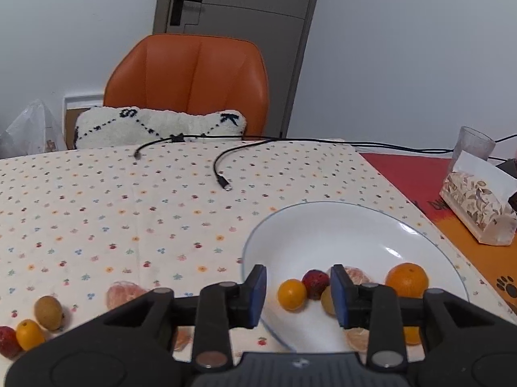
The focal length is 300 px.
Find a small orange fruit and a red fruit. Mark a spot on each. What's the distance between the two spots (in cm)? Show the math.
Small orange fruit: at (407, 277), depth ~ 24.2 cm
Red fruit: at (315, 281), depth ~ 23.9 cm
Offset in the image plane ~ 8.0 cm
Depth offset = 24.2 - 23.9 = 0.3 cm
Straight-line distance = sqrt(offset in the image plane**2 + depth offset**2) = sqrt(8.0**2 + 0.3**2) = 8.0 cm
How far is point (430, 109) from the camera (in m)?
0.941
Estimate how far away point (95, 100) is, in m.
1.238
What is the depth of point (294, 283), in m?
0.229
